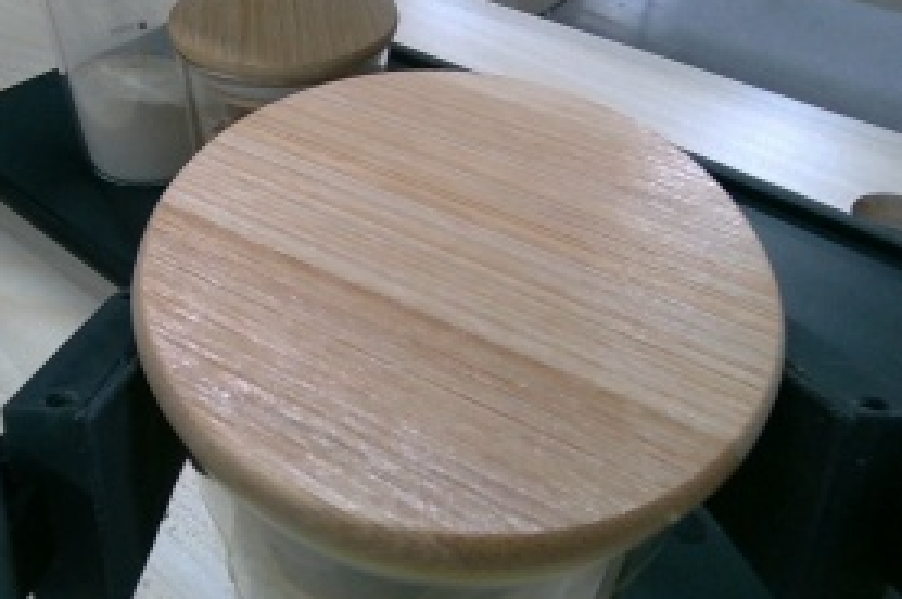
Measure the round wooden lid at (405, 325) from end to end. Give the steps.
Physical size: about 5.4 cm
Edges: (138, 325), (783, 325)
Apparent size = 783 - 138 = 645 px
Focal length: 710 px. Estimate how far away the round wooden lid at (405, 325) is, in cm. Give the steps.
Distance = focal length * physical size / apparent size = 710 * 5.4 / 645 = 5.9 cm
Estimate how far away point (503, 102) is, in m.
0.08
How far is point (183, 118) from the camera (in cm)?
25.4
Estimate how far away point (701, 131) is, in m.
0.35
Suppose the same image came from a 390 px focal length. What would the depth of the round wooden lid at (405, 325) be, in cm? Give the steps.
Distance = focal length * physical size / apparent size = 390 * 5.4 / 645 = 3.3 cm
